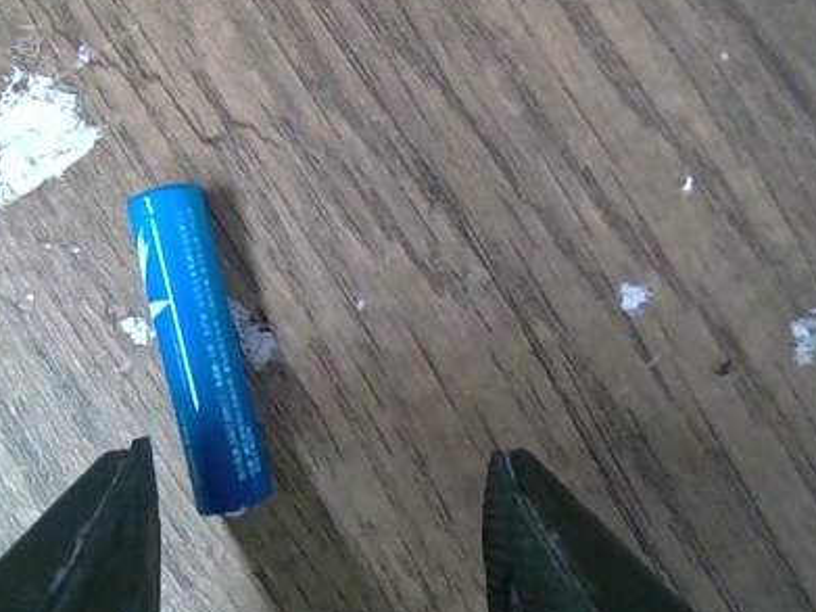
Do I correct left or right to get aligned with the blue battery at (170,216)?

Left

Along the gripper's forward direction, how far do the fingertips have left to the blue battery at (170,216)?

1.0 inches

